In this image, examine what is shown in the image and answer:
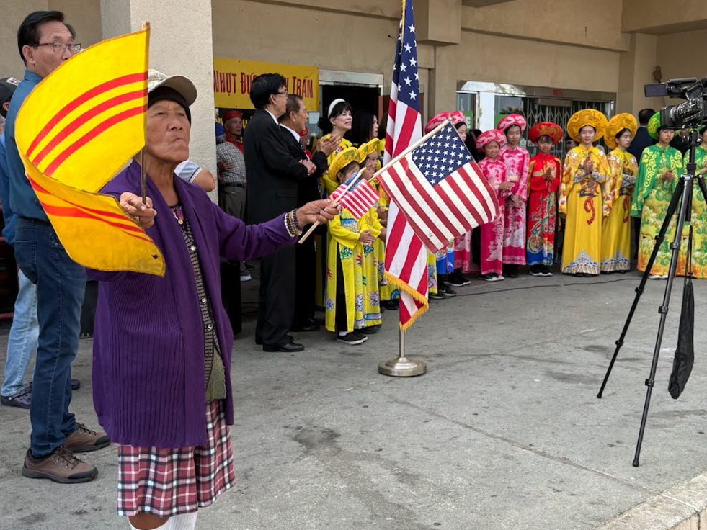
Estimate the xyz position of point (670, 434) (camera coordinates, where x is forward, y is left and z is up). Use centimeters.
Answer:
(422, -171, -92)

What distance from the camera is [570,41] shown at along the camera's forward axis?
1504 cm

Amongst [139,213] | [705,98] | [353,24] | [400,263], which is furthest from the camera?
[353,24]

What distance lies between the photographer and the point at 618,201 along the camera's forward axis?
32.5 ft

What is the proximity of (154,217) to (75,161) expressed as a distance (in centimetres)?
26

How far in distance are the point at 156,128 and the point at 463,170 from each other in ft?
9.17

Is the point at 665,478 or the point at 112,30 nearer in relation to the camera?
the point at 665,478

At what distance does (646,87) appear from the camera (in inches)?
172

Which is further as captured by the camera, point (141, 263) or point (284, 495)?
point (284, 495)

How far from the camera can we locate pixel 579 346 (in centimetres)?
612

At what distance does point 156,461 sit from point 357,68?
10.5 metres

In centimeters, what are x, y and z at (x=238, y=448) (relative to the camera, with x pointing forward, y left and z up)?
(393, 59, -94)

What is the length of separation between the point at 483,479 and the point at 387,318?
3709 millimetres

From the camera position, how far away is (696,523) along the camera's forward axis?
325 cm

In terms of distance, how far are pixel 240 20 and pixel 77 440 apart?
26.5 ft

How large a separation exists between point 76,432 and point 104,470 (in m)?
0.33

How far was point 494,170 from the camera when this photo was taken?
9110mm

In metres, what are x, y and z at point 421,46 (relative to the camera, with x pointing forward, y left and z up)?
(12.68, -1.11, 3.56)

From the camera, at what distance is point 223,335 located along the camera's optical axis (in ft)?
8.19

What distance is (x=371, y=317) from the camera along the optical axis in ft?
20.9

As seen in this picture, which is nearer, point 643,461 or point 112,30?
point 643,461

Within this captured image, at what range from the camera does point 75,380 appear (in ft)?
16.3

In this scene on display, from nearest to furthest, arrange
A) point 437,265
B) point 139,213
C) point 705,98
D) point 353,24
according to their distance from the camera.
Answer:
point 139,213 → point 705,98 → point 437,265 → point 353,24
